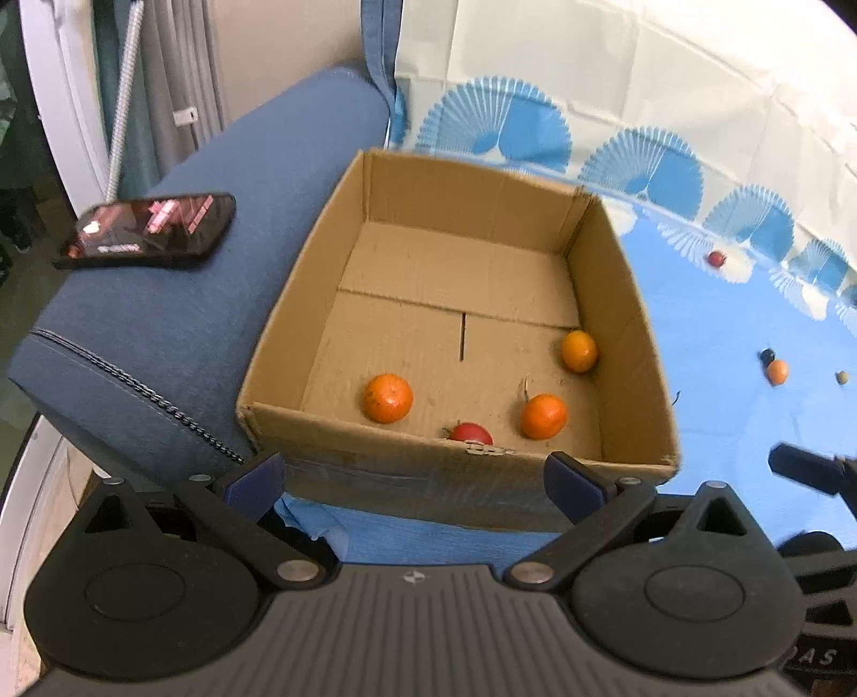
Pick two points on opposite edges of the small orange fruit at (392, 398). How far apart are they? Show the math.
True size ≈ 3.9 cm
Edge pixels: (363, 398), (412, 398)
Size in the image = 412 − 363 = 49 px
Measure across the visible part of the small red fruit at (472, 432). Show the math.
True size ≈ 3.0 cm
Edge pixels: (452, 429), (490, 435)
Size in the image = √((490 − 452)² + (435 − 429)²) = 38 px
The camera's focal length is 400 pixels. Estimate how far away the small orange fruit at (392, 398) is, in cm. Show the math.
Distance = focal length × true size / size in the image = 400 × 3.9 / 49 = 31.8 cm
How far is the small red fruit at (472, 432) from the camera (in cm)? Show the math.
Distance = focal length × true size / size in the image = 400 × 3.0 / 38 = 31.6 cm
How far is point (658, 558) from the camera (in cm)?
5.4
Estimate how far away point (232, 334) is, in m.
0.252
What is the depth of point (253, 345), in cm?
26.9
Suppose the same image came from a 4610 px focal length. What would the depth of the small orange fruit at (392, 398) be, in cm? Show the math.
Distance = focal length × true size / size in the image = 4610 × 3.9 / 49 = 366.9 cm
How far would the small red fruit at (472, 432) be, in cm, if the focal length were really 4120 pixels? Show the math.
Distance = focal length × true size / size in the image = 4120 × 3.0 / 38 = 325.3 cm
